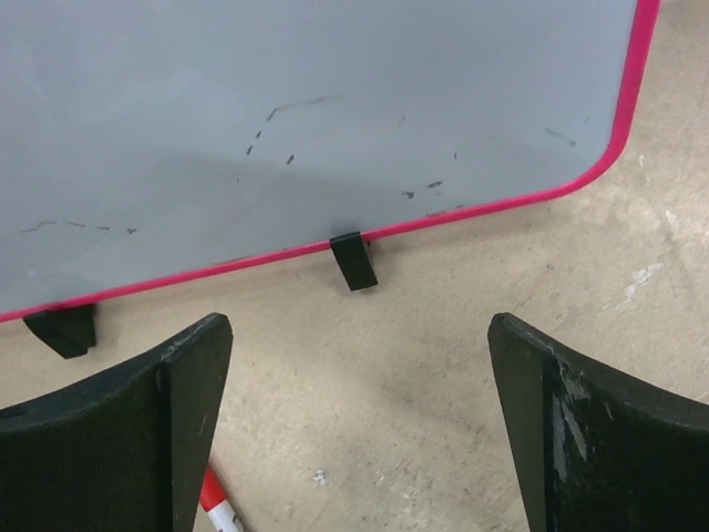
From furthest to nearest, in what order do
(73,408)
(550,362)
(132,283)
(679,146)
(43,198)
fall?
(132,283) → (679,146) → (43,198) → (550,362) → (73,408)

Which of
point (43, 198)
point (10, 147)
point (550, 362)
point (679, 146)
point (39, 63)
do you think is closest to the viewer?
point (550, 362)

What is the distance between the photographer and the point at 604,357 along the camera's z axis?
7.73 inches

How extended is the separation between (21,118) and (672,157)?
9.46 inches

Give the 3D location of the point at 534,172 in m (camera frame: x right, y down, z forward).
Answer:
(0.065, -0.034, 0.172)

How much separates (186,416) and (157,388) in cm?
1.6

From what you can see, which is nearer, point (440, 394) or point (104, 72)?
point (104, 72)

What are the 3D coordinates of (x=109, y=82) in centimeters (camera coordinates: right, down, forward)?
(-6.8, -5.1, 13.5)

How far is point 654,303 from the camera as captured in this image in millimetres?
194

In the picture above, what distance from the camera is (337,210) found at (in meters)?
0.186

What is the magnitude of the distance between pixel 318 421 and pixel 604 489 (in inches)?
6.17

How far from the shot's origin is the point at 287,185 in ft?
0.568

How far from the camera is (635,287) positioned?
19.7 centimetres

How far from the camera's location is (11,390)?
26.3 centimetres

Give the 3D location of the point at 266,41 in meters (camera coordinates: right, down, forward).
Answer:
(-0.023, -0.059, 0.127)

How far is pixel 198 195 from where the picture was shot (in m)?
0.176

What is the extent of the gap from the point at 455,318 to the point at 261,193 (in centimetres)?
10.0

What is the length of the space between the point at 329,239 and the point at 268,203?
0.033 meters

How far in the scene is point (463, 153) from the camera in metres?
0.163

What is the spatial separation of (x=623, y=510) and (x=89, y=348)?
0.256 metres

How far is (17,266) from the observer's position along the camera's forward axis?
0.211 m

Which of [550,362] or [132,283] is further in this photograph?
[132,283]
